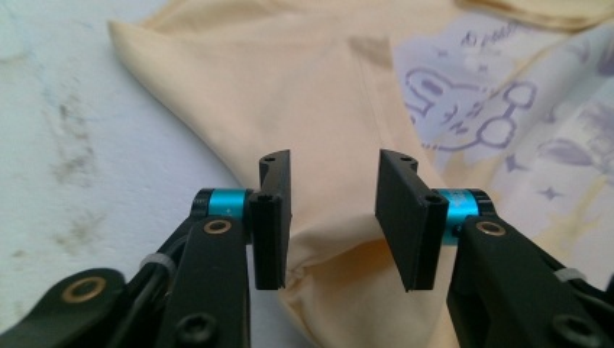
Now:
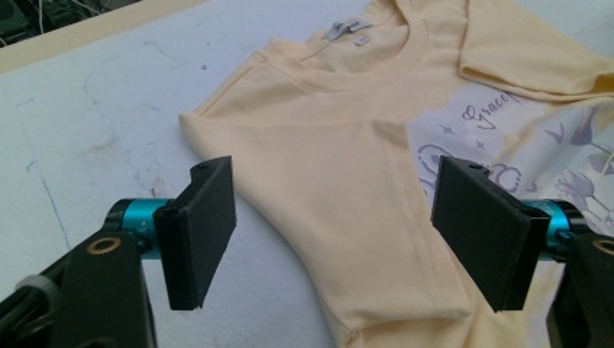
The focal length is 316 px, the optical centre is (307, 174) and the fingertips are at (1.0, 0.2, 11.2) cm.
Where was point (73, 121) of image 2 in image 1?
out of view
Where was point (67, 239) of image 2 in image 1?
out of view
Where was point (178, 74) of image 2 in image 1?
out of view
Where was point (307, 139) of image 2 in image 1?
[267, 57]
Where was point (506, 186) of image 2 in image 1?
[517, 101]
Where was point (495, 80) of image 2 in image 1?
[502, 8]
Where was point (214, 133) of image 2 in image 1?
[152, 44]
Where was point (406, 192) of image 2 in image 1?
[385, 115]
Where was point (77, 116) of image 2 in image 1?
out of view
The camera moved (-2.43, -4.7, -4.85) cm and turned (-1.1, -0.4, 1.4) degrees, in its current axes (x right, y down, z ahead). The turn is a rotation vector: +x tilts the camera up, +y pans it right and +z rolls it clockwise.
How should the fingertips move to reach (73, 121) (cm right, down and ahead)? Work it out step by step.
Same point in image 1: out of view, so can't triangulate
Depth ≈ 24.7 cm
Right of the camera ≈ -18.5 cm
Down from the camera ≈ -4.2 cm
From the fingertips = (right, down, depth) - fingertips = (-18.5, -4.2, 24.7) - (1.0, 0.2, 11.2) = (-19.5, -4.4, 13.5) cm
Would the fingertips close on that exact spot? no
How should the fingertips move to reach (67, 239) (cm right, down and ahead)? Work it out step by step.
Same point in image 1: out of view, so can't triangulate
Depth ≈ 19.7 cm
Right of the camera ≈ -15.2 cm
Down from the camera ≈ 4.2 cm
From the fingertips = (right, down, depth) - fingertips = (-15.2, 4.2, 19.7) - (1.0, 0.2, 11.2) = (-16.2, 4.0, 8.5) cm
Would the fingertips close on that exact spot? no
